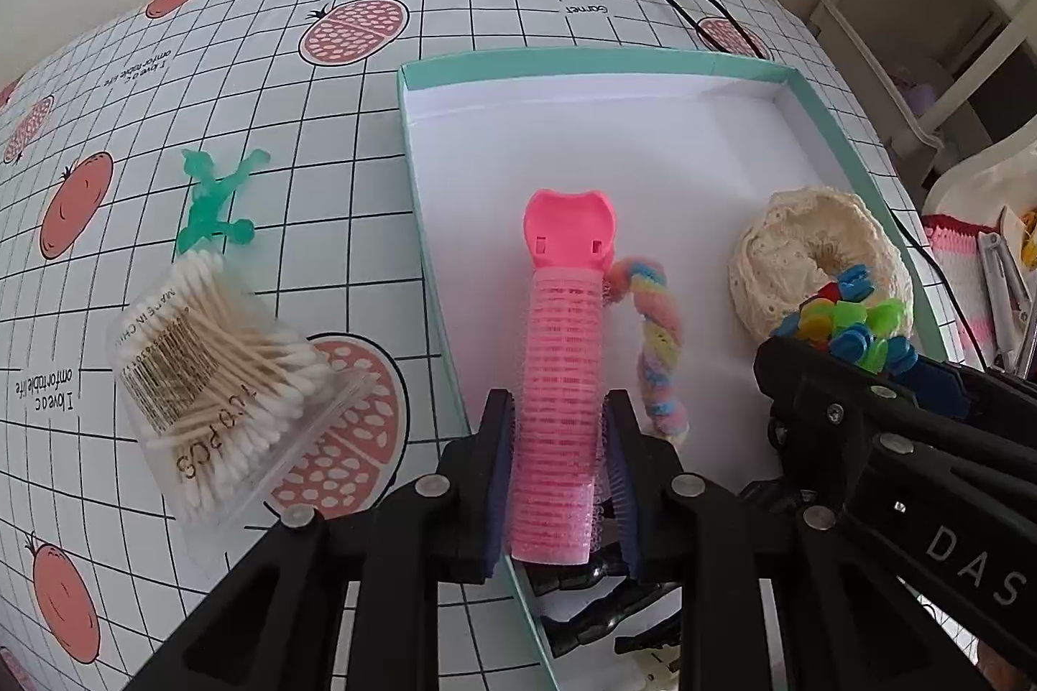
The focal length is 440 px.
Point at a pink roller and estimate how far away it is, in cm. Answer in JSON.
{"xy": [569, 233], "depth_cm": 12.8}
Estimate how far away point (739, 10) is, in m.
0.29
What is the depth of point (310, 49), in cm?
19.2
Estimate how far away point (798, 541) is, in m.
0.06
